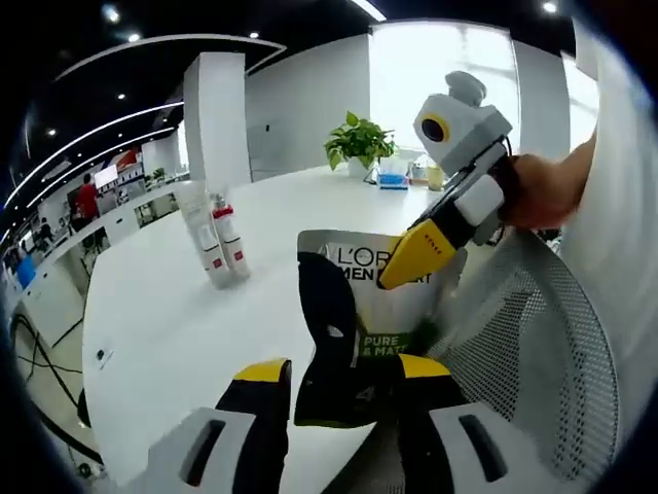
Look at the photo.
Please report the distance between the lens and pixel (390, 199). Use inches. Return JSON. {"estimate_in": 30.5}
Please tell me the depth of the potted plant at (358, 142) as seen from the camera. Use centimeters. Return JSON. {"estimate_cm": 97.4}
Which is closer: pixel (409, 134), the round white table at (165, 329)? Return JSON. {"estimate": "round white table at (165, 329)"}
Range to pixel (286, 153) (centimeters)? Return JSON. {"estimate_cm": 287.1}
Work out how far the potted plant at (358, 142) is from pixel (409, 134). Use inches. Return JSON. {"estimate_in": 58.8}
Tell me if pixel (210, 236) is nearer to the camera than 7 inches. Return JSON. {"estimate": false}
